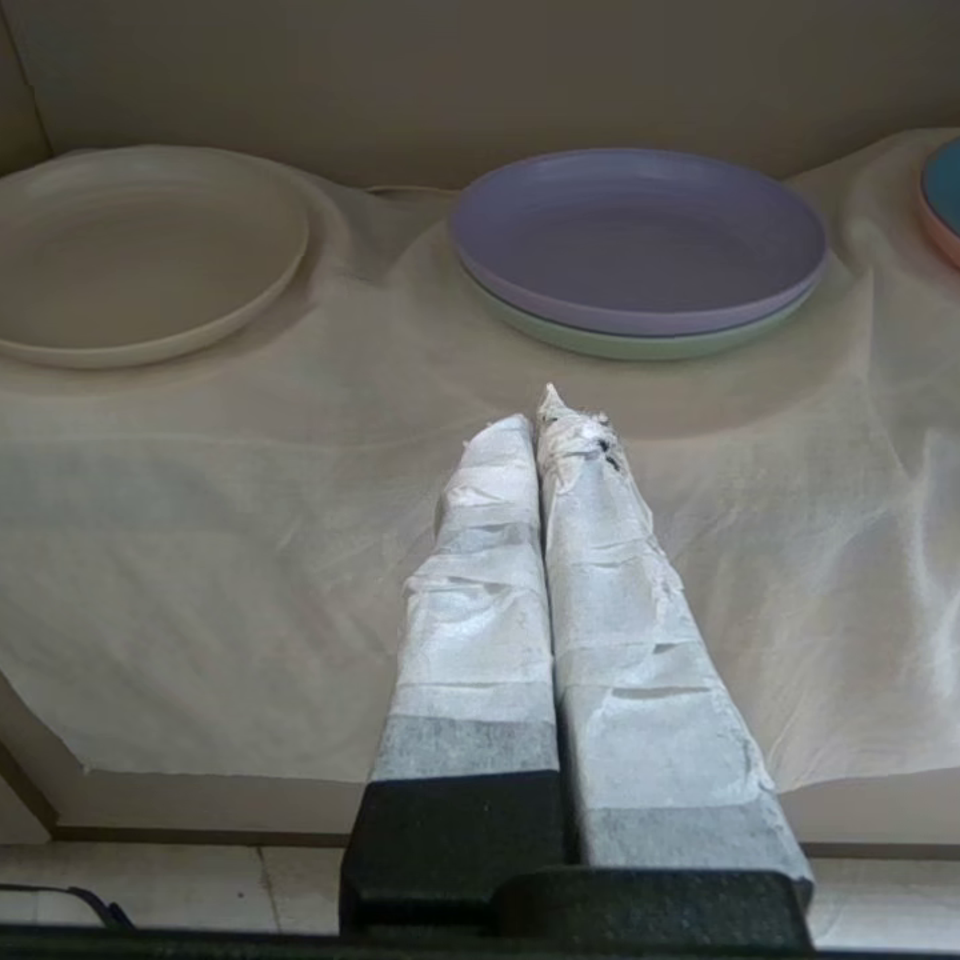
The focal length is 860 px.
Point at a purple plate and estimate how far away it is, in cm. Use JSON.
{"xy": [630, 242], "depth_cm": 48.2}
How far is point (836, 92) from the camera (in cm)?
60.6
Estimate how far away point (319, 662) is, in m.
0.47
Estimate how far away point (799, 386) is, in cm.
39.1
